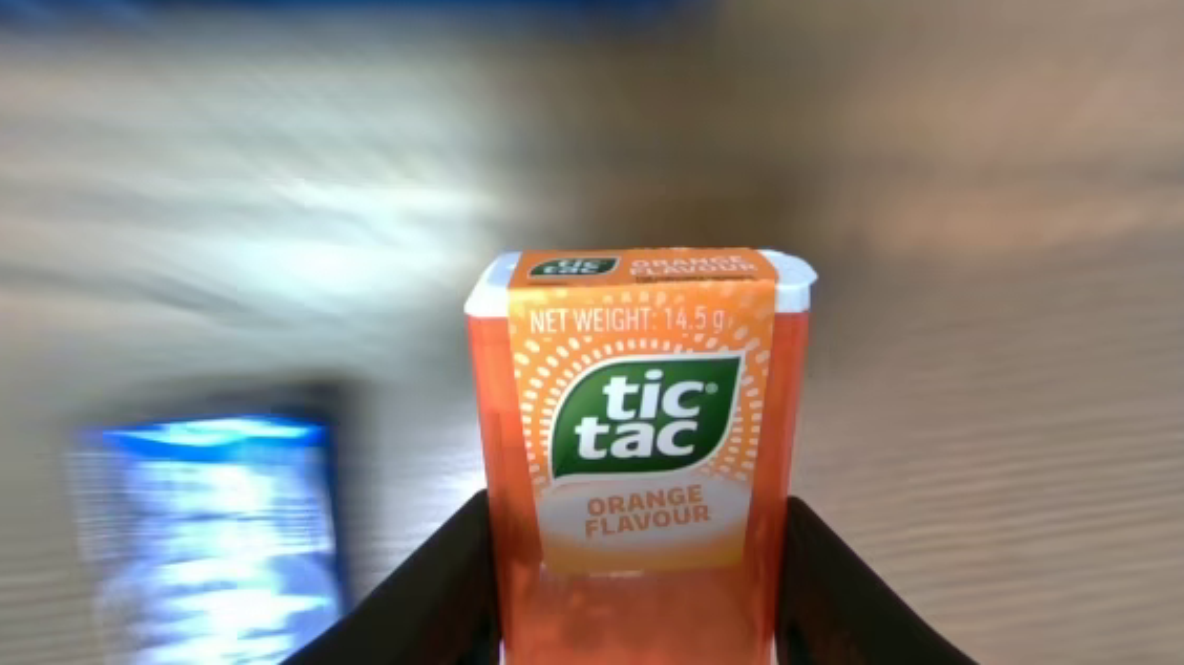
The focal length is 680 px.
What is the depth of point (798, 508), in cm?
8.9
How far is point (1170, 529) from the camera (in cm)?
20.5
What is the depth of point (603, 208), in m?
0.166
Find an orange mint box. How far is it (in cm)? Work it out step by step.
Pixel: (637, 342)
Endpoints: (485, 456), (790, 456)
Apparent size = 790 - 485 = 305 px
Physical size ≈ 3.7 cm
Depth = focal length × physical size / apparent size = 680 × 3.7 / 305 = 8.2 cm
